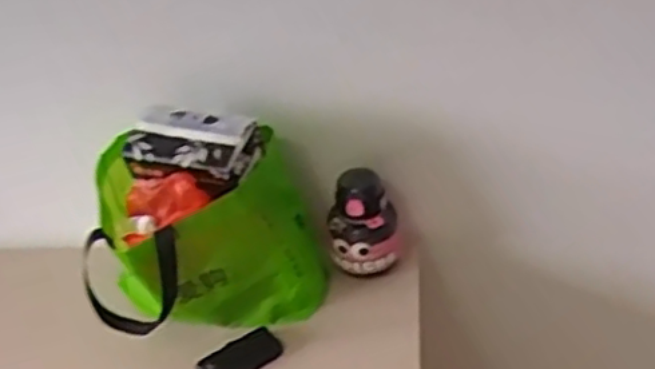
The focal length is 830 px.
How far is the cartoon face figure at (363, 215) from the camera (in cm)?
118.1
